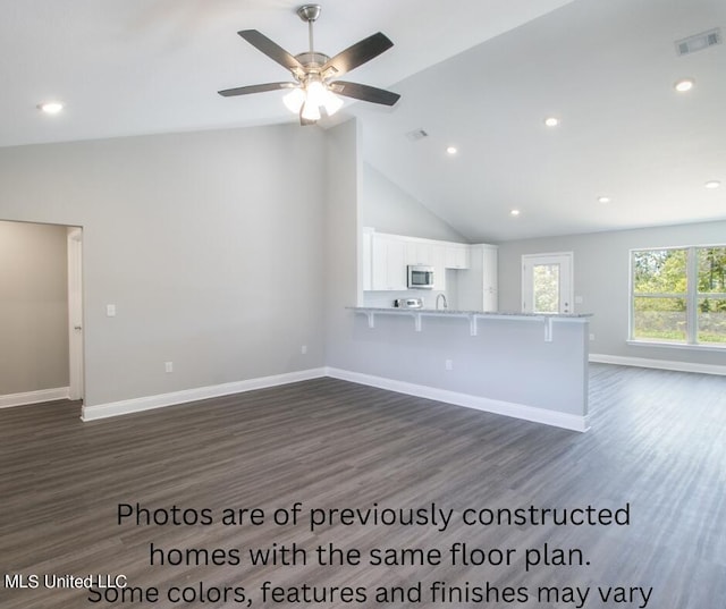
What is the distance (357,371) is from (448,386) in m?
1.53

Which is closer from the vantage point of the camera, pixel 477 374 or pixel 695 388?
pixel 477 374

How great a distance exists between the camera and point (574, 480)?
9.91ft

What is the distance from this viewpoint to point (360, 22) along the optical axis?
108 inches

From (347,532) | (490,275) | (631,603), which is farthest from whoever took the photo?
(490,275)

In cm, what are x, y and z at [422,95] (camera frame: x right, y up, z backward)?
(73, 255, -521)

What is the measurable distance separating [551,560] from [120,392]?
4.45m

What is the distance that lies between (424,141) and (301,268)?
2.58 m

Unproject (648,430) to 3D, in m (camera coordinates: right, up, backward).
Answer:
(2.72, -1.20, -4.06)

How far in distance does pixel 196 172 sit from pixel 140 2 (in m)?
3.36

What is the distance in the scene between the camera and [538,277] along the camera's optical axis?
28.5 ft

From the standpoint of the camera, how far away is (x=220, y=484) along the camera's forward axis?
9.86 feet

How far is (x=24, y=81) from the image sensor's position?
2529 millimetres

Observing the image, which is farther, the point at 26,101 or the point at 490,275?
the point at 490,275

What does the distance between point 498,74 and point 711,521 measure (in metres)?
4.27

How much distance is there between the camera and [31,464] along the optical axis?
11.1ft

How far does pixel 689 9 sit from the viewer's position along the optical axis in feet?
11.0

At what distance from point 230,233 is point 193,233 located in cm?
49

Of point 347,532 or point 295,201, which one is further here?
point 295,201

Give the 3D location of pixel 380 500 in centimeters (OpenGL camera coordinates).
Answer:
(11, -126, -274)

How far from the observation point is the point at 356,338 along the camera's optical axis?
20.1 feet

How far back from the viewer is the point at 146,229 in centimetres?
485

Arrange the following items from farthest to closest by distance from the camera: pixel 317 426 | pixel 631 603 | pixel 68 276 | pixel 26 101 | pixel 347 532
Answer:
pixel 68 276
pixel 317 426
pixel 26 101
pixel 347 532
pixel 631 603
